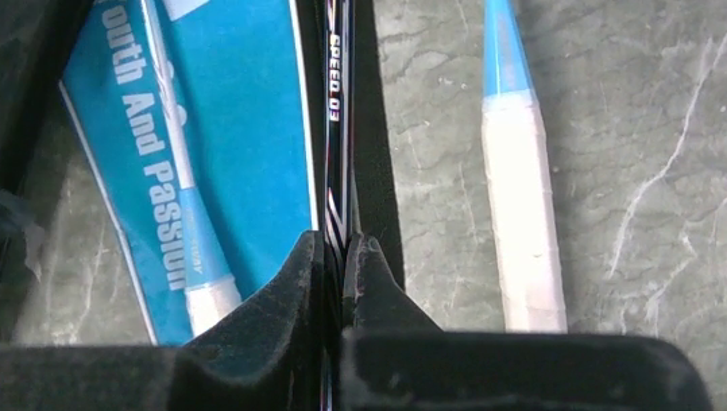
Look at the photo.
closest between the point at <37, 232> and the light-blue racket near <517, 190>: light-blue racket near <517, 190>
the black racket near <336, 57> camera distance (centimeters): 13.2
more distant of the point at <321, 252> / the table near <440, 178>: table near <440, 178>
